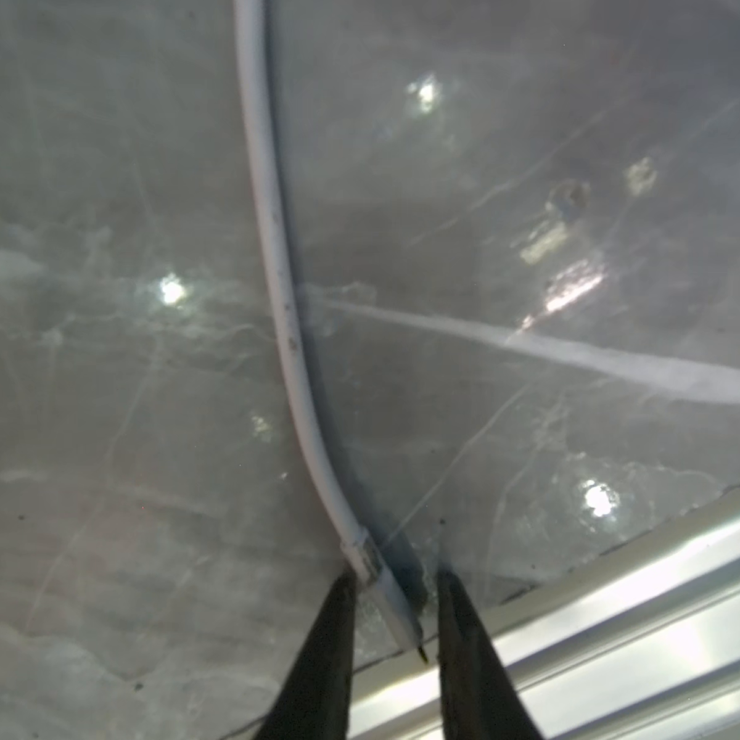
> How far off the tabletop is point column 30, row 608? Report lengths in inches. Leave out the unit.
0.0
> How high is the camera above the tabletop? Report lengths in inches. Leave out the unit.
3.0
